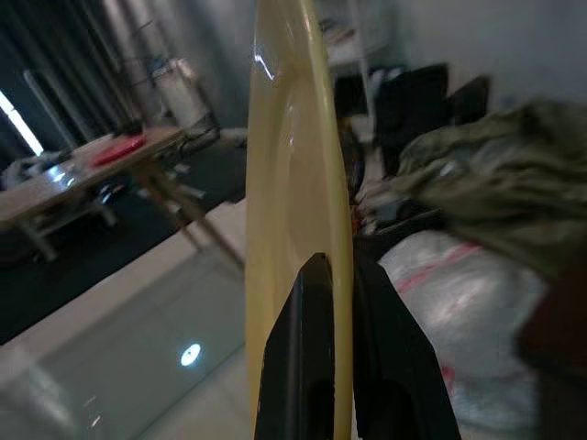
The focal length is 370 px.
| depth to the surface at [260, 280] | 21cm. |
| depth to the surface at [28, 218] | 102cm. |
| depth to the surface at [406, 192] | 103cm. |
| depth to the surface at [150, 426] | 112cm. |
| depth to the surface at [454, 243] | 94cm. |
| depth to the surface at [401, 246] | 104cm. |
